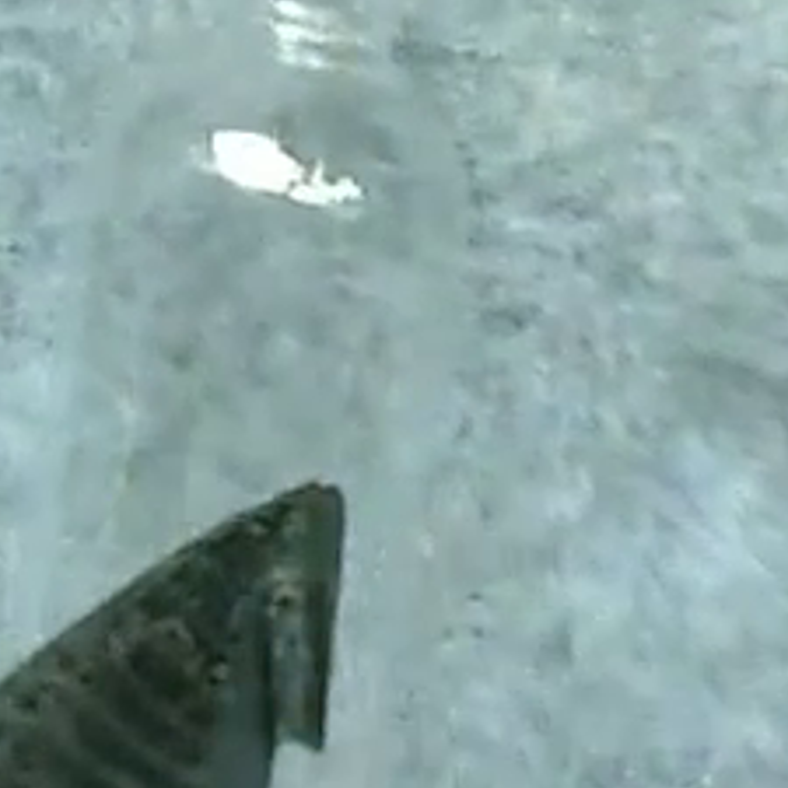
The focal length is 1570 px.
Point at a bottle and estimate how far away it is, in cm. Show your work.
Pixel: (274, 250)
Edge pixels: (74, 403), (450, 440)
Size in pixels = sqrt((450 - 74)**2 + (440 - 403)**2) = 378 px
True size ~ 4.9 cm
Depth = focal length * true size / size in pixels = 1570 * 4.9 / 378 = 20.4 cm
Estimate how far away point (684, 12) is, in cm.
18.3
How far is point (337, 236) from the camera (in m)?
0.19
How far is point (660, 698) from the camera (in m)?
0.19
